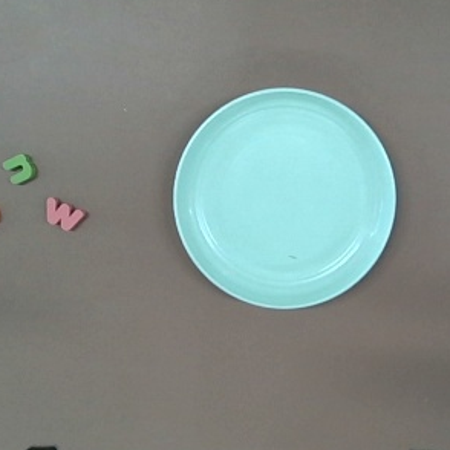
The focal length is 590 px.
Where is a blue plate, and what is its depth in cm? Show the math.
Location: (285, 185)
Edges: (173, 198), (395, 198)
Size in the image = 395 − 173 = 222 px
Physical size ≈ 19.9 cm
Distance from the camera = focal length × physical size ÷ size in the image = 590 × 19.9 ÷ 222 = 52.9 cm
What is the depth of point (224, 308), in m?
0.578
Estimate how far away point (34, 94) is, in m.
0.542
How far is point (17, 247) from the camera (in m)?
0.572
